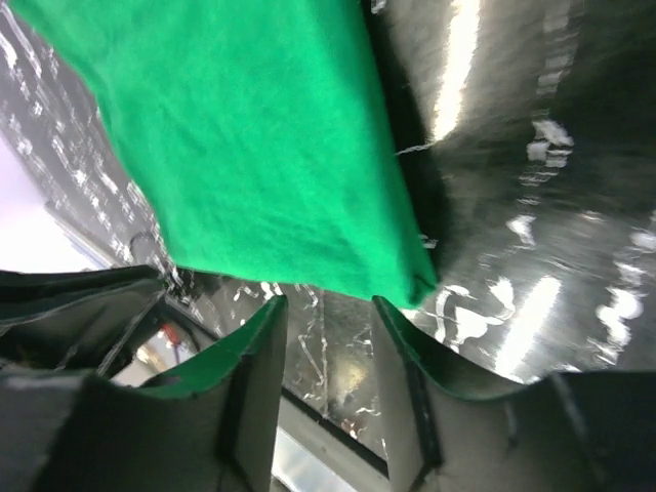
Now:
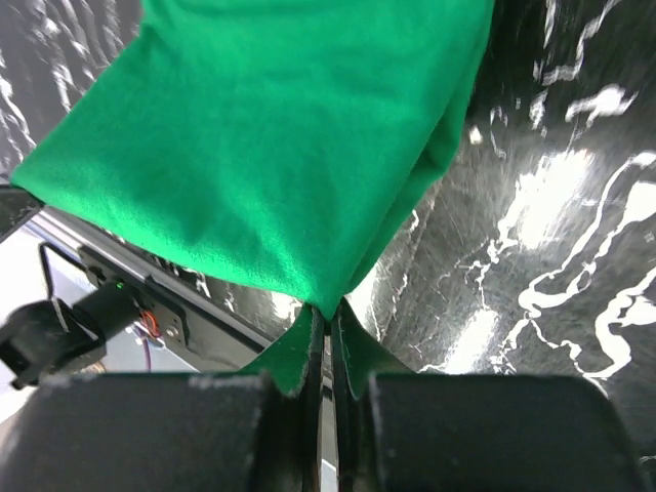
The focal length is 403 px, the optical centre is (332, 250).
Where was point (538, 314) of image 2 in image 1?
hidden
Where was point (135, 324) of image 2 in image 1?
[161, 334]
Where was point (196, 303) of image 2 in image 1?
[197, 323]
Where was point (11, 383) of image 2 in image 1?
hidden
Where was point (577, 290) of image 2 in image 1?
hidden
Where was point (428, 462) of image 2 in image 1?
on the gripper
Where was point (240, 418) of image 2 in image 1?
on the gripper
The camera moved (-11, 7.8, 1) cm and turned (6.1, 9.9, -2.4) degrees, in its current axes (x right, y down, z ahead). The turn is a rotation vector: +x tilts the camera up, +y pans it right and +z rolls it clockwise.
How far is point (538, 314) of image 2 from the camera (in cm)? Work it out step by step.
Match in image 1: hidden, so can't triangulate
Estimated depth ≈ 23.4 cm
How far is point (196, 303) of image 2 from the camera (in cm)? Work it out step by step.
Match in image 1: (197, 323)
Lens distortion: small
Without the rotation = (197, 323) rotated by (-6.1, -9.9, 2.4) degrees = (105, 368)
Disparity in x = 105 - 196 = -91 px
Pixels from centre = 105 - 332 = -227 px
Depth = (focal length · move right - pixels from centre · move ahead) / disparity = (403 · (-11) - (-227) · 1) / (-91) = (-4433 - (-227)) / (-91) = -4206 / (-91) = 46.2 cm
